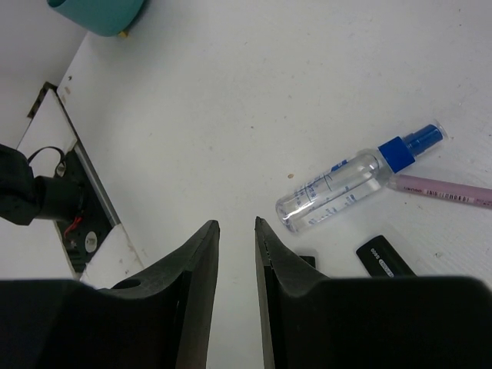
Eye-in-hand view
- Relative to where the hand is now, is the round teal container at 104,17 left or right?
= left
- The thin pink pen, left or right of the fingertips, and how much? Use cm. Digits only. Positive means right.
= +14.0
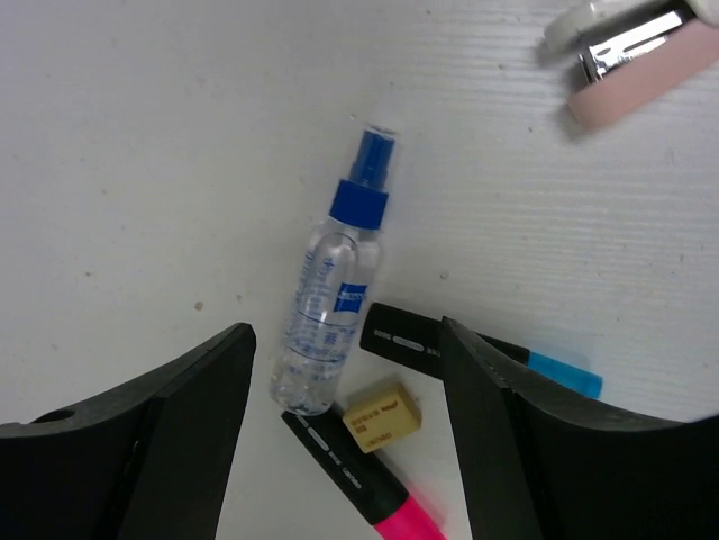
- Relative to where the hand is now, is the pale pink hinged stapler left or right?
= right
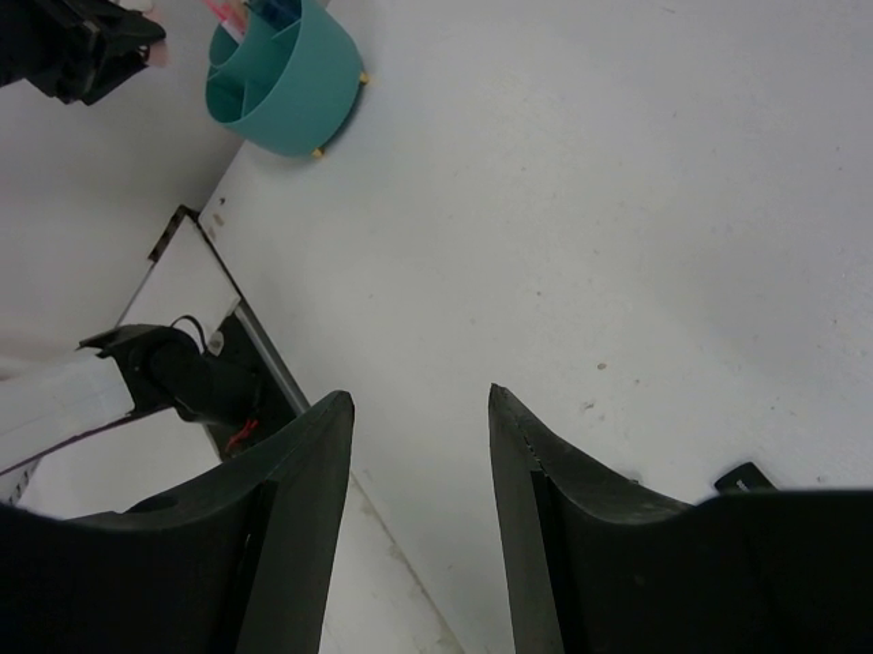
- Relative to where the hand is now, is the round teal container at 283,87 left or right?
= left
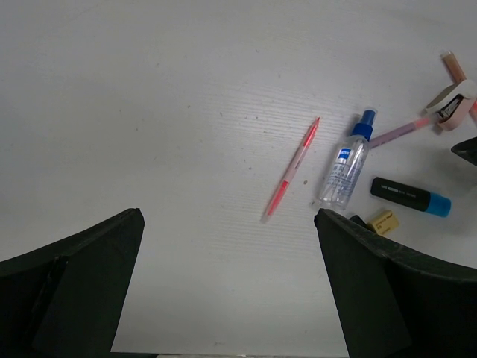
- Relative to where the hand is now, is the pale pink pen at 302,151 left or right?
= right
